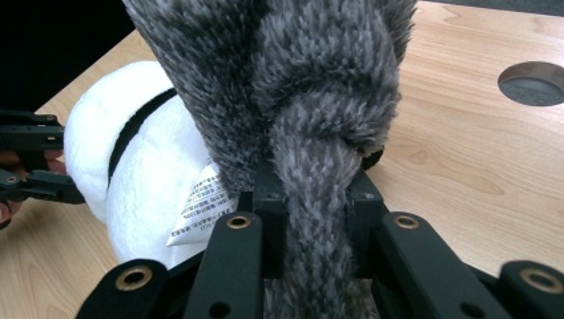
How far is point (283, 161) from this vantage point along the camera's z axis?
0.273ft

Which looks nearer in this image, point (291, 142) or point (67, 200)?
point (291, 142)

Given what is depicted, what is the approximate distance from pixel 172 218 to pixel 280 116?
0.075 metres

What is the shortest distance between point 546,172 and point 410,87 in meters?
0.119

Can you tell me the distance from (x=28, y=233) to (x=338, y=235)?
0.374 m

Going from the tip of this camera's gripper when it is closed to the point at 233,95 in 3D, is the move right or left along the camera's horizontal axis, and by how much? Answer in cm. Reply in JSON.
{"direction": "left", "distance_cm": 2.3}

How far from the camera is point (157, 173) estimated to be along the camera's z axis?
14.4cm

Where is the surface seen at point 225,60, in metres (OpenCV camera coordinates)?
(-0.015, -0.027, 0.080)

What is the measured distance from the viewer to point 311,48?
0.244ft

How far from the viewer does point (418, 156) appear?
0.227 meters

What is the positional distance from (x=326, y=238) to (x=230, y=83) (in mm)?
51

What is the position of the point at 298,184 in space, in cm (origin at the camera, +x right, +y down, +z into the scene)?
(0.5, 0.7, 7.8)

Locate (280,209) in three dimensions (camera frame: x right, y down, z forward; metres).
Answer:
(0.000, 0.013, 0.076)

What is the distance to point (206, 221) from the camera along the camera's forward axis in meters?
0.119

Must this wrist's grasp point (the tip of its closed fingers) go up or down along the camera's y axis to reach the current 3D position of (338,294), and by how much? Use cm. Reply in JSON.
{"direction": "down", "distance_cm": 2.7}

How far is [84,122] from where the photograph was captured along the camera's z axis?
19.0cm

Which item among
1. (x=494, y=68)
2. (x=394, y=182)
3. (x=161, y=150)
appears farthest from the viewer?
(x=494, y=68)

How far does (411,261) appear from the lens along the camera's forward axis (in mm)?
58

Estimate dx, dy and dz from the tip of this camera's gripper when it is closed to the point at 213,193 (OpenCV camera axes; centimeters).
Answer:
(-3.7, 0.8, 0.8)

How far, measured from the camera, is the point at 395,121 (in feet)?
0.819

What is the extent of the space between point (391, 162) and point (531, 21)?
0.195 meters

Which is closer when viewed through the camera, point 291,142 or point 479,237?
point 291,142

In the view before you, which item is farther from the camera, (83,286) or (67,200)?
(83,286)

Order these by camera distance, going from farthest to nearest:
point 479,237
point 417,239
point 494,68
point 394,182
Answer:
point 494,68
point 394,182
point 479,237
point 417,239

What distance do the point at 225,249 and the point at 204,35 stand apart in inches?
2.11

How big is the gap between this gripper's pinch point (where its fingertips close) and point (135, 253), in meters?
0.093

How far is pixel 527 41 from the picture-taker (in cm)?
25.4
